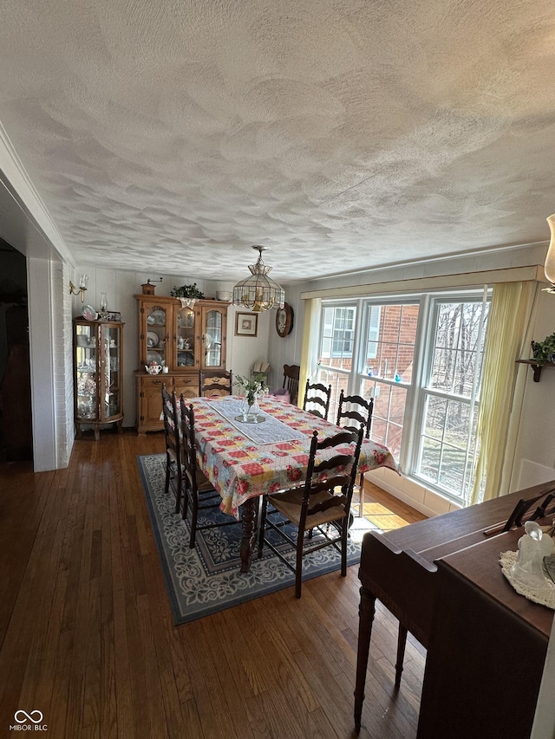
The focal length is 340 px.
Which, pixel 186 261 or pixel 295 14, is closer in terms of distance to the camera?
pixel 295 14

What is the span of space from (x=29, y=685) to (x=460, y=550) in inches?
74.4

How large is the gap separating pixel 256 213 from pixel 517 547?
6.54 ft

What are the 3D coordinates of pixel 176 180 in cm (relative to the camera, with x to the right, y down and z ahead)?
(-48, -90, 162)

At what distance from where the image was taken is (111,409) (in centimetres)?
460

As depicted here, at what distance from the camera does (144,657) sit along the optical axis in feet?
5.34

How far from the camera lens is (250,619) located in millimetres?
1879

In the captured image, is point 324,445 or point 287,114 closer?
point 287,114

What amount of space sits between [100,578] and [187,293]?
3.59 meters

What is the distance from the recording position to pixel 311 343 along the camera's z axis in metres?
4.74

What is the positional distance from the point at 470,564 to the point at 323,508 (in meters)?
1.13

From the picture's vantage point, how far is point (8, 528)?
2543mm

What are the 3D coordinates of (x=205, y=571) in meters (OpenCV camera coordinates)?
(-0.46, 1.31, 2.20)

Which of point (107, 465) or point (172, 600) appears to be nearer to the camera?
point (172, 600)

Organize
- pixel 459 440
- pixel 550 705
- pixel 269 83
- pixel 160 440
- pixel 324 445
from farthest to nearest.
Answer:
pixel 160 440 > pixel 459 440 > pixel 324 445 > pixel 269 83 > pixel 550 705

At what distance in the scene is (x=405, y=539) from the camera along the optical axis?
1.25 metres

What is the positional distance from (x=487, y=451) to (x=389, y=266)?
6.34 feet

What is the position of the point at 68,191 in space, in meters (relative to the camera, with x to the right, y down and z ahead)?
(-1.12, -0.96, 1.83)

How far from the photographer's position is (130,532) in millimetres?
2574

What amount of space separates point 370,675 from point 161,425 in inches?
153

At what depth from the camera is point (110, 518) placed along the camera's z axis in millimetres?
2740

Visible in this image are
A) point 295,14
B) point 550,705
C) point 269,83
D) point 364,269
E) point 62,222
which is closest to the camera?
point 550,705

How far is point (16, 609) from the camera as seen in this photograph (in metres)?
1.85
